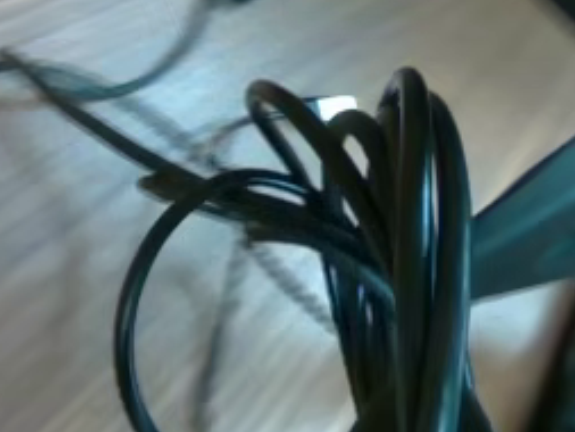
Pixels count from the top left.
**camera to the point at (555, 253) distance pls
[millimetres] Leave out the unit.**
99

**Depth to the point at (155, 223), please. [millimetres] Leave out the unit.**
294

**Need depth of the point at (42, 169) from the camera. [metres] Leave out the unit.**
0.282

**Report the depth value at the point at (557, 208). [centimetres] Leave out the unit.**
8.8

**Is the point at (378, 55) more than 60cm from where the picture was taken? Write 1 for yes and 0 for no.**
0

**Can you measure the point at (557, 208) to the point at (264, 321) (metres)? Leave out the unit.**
0.255

